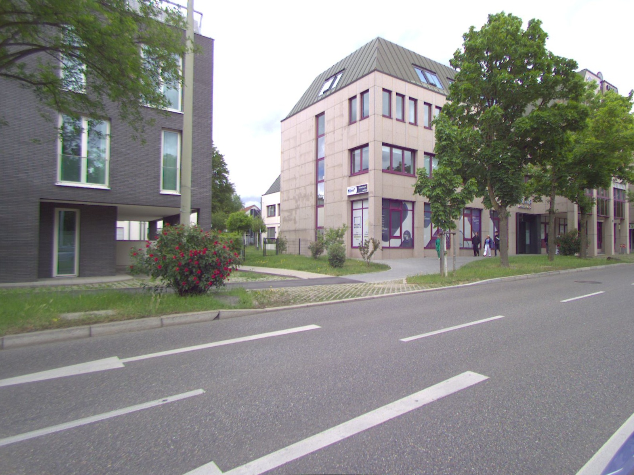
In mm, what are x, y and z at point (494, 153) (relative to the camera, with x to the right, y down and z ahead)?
(7986, -3616, 17269)

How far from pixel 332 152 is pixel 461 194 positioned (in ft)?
45.6

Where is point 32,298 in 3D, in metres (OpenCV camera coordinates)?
(-5.49, 1.14, 7.88)

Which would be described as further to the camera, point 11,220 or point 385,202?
point 385,202

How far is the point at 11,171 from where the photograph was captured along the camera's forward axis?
46.4 feet

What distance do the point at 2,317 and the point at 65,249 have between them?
11.7 metres

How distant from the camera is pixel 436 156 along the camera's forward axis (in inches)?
581

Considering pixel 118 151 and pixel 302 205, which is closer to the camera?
pixel 118 151

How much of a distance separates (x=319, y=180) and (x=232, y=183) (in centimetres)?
3656

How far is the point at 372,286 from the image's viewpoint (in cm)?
1213

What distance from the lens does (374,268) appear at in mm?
18067

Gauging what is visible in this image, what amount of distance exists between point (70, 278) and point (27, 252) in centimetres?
169

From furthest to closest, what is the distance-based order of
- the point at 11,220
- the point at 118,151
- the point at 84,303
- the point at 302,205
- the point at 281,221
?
the point at 281,221
the point at 302,205
the point at 118,151
the point at 11,220
the point at 84,303

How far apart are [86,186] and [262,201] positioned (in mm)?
47027

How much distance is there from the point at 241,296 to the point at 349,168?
18.1 metres

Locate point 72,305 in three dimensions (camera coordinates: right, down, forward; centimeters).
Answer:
(-437, 118, 726)

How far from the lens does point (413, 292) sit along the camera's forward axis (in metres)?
10.5

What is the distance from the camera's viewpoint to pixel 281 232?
1307 inches

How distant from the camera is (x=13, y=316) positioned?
6.22 m

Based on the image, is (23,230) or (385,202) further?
(385,202)

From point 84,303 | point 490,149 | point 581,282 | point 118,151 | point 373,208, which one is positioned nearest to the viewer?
point 84,303

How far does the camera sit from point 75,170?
15.4 m

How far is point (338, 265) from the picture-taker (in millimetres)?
19090
